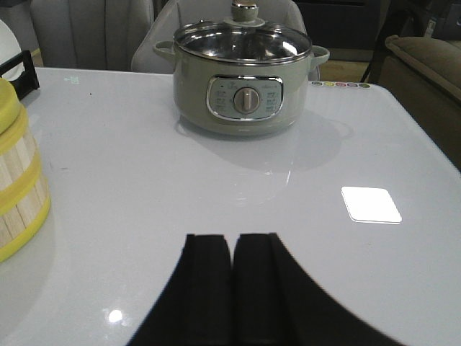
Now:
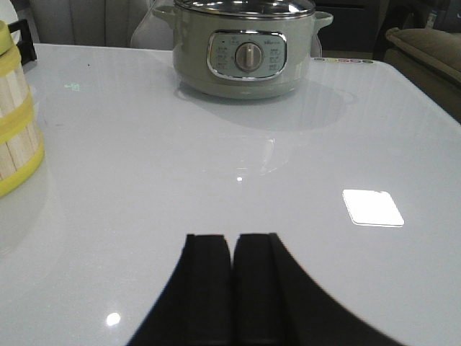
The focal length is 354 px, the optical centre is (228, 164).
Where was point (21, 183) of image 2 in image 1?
[30, 239]
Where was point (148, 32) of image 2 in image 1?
[148, 54]
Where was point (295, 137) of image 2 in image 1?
[291, 179]
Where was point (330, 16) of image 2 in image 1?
[327, 53]
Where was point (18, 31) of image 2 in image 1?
[21, 63]
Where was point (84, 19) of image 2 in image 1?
[84, 28]
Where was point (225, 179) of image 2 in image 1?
[223, 231]
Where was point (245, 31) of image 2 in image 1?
[243, 76]
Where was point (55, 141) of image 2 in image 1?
[61, 188]
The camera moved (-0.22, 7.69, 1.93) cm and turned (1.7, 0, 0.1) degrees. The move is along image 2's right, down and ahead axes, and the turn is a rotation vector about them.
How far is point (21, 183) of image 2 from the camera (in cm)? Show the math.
In image 1: (30, 239)
Lens distortion: small
With the camera's turn undone = (30, 239) rotated by (-1.7, 0, -0.1) degrees = (29, 250)
Shift in y = 250 − 183 = 67 px
Pixels from centre = 250 − 164 = 86 px
Depth = (focal length × move down − pixels from centre × move ahead) ÷ shift = (354 × 7.69 − 86 × 1.93) ÷ 67 = (2722.26 − 165.98) ÷ 67 = 2556.28 ÷ 67 = 38.2 cm
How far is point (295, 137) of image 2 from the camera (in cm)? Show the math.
In image 1: (291, 179)
Lens distortion: small
With the camera's turn undone = (291, 179) rotated by (-1.7, 0, -0.1) degrees = (291, 189)
Shift in y = 189 − 137 = 52 px
Pixels from centre = 189 − 164 = 25 px
Depth = (focal length × move down − pixels from centre × move ahead) ÷ shift = (354 × 7.69 − 25 × 1.93) ÷ 52 = (2722.26 − 48.25) ÷ 52 = 2674.01 ÷ 52 = 51.4 cm
